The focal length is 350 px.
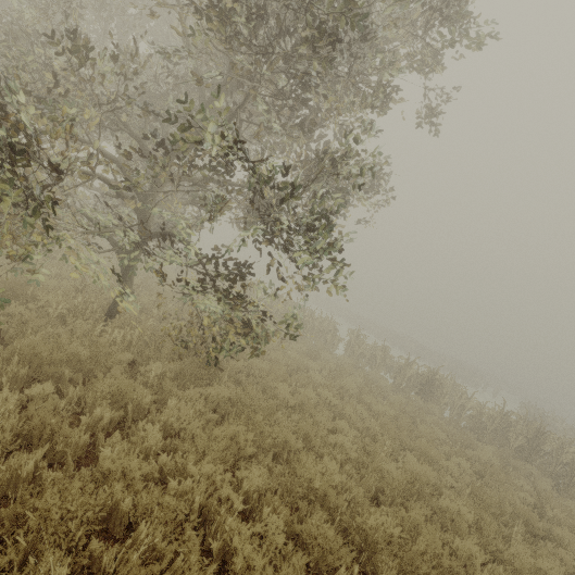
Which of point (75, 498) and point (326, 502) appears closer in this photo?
point (75, 498)

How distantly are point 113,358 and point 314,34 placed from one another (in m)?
5.67

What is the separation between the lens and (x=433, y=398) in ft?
51.1

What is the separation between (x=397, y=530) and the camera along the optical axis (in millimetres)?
4775

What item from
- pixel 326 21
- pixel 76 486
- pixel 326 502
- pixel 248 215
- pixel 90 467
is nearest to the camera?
pixel 76 486

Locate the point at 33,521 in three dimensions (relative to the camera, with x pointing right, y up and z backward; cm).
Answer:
(-198, -181, -279)

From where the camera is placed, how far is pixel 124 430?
16.7 ft

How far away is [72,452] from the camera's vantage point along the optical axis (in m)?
3.92

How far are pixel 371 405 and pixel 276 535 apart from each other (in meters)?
7.78

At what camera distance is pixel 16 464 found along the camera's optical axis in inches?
136

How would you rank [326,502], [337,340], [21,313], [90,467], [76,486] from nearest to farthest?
[76,486]
[90,467]
[326,502]
[21,313]
[337,340]

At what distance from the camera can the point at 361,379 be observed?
1305 centimetres

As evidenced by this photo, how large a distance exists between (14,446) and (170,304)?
7.16m

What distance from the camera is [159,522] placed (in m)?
3.57

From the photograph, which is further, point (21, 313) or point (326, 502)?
point (21, 313)

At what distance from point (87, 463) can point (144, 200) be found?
5449 millimetres

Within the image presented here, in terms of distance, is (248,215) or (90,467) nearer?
(90,467)

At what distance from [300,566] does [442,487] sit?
209 inches

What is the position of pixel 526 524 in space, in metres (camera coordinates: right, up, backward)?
(5.07, -5.01, -7.67)

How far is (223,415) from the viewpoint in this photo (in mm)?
6717

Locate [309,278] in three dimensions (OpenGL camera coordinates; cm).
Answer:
(35, 15, -565)

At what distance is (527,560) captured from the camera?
5.94 metres
